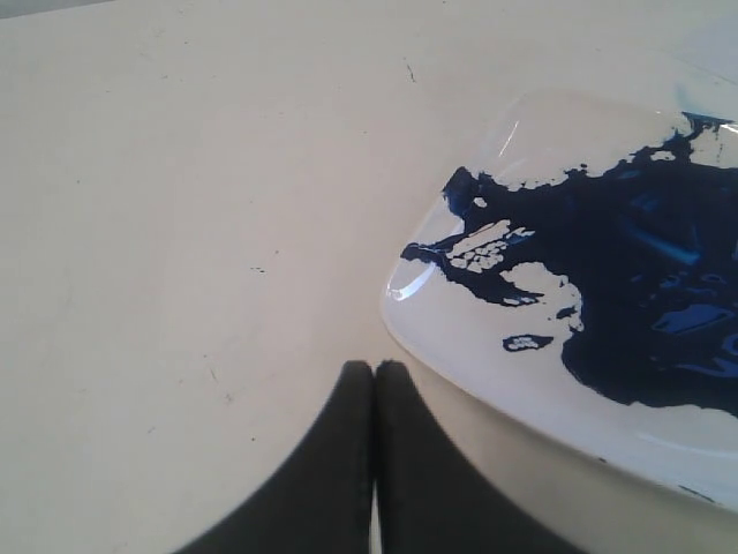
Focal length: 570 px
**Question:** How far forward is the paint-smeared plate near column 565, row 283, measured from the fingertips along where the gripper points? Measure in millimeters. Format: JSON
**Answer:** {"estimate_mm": 166}

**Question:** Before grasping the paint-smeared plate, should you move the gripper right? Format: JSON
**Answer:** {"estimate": true}

